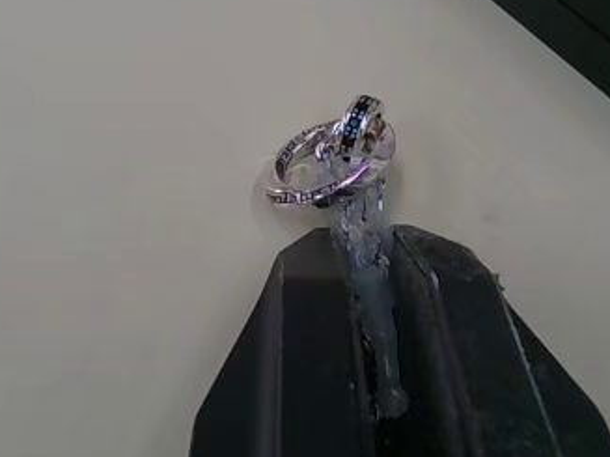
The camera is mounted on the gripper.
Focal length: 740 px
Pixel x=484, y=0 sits 5.3 in from the camera.
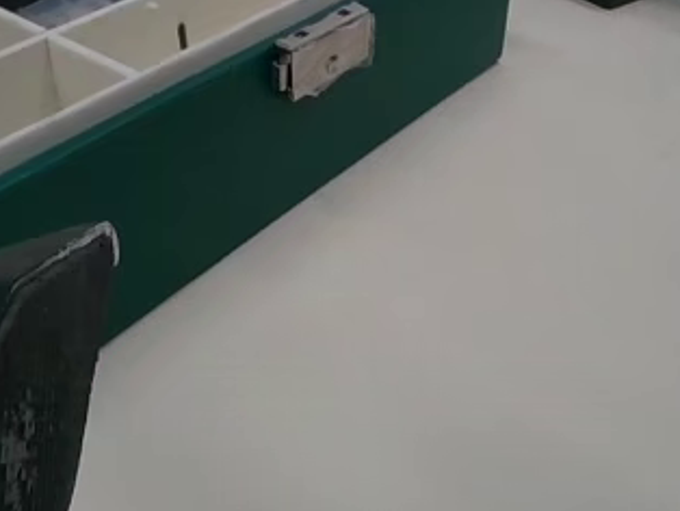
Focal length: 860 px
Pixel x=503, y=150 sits 11.1 in from the camera.
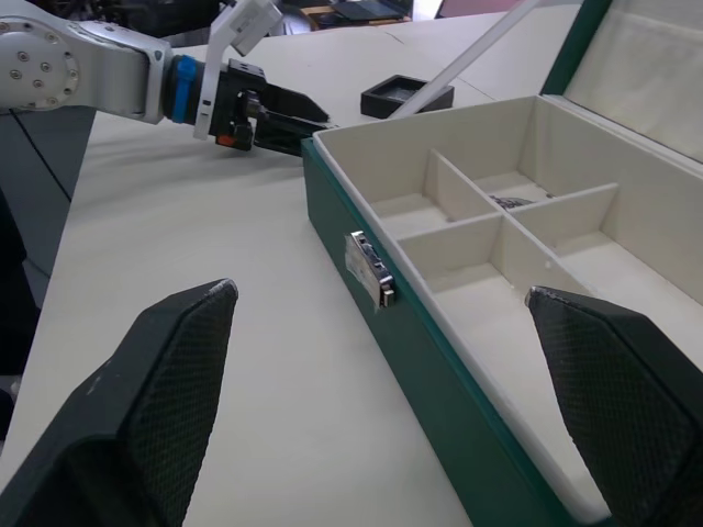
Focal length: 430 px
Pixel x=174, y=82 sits 12.4 in from the camera.
